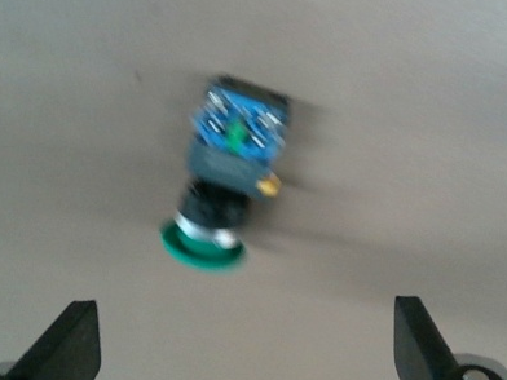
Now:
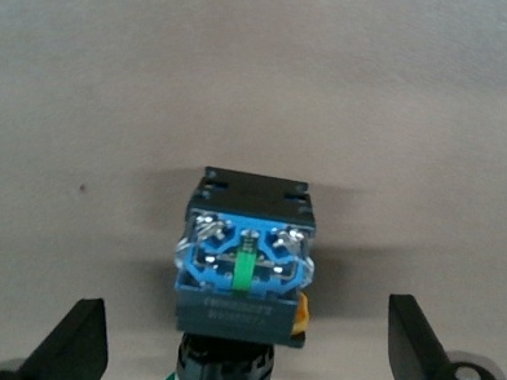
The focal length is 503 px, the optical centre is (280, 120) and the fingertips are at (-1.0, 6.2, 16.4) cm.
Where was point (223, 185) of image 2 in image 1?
[233, 83]
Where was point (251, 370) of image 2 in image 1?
[228, 207]
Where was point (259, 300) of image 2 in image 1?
[243, 159]
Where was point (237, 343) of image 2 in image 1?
[224, 189]
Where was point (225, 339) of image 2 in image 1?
[217, 184]
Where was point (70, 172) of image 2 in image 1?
[130, 61]
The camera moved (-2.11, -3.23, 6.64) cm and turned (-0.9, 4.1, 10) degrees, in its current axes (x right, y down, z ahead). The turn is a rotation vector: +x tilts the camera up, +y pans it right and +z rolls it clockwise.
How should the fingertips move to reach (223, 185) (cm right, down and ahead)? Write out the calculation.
Same point in image 1: (233, 83)
Lens distortion: small
Without the rotation = (233, 83) rotated by (0.9, -4.1, -10) degrees = (190, 87)
Disparity in y = 87 - 185 = -98 px
Pixels from centre = 87 - 120 = -33 px
Depth = (focal length · move down - pixels from centre · move ahead) / disparity = (503 · (-3.23) - (-33) · 6.64) / (-98) = (-1624.69 - (-219.12)) / (-98) = -1405.57 / (-98) = 14.3 cm
Right of the camera = (x - centre x) · depth / focal length = (223 - 280) · 14.3 / 503 = -1.6 cm
Down from the camera = (y - centre y) · depth / focal length = (185 - 120) · 14.3 / 503 = 1.8 cm
From the fingertips = (right, down, depth) - fingertips = (-1.6, 1.8, 14.3) - (-1.0, 6.2, 16.4) = (-0.6, -4.4, -2.1) cm
Between the fingers? no
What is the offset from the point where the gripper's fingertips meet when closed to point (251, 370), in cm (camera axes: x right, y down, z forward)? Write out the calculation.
Same point in image 1: (228, 207)
Lens distortion: small
Without the rotation = (228, 207) rotated by (0.9, -4.1, -10) degrees = (207, 211)
Disparity in y = 211 - 370 = -159 px
Pixels from centre = 211 - 120 = 91 px
Depth = (focal length · move down - pixels from centre · move ahead) / disparity = (503 · (-3.23) - 91 · 6.64) / (-159) = (-1624.69 - 604.24) / (-159) = -2228.93 / (-159) = 14.0 cm
Right of the camera = (x - centre x) · depth / focal length = (251 - 280) · 14.0 / 503 = -0.8 cm
Down from the camera = (y - centre y) · depth / focal length = (370 - 120) · 14.0 / 503 = 7.0 cm
From the fingertips = (right, down, depth) - fingertips = (-0.8, 7.0, 14.0) - (-1.0, 6.2, 16.4) = (0.2, 0.8, -2.4) cm
Between the fingers? yes
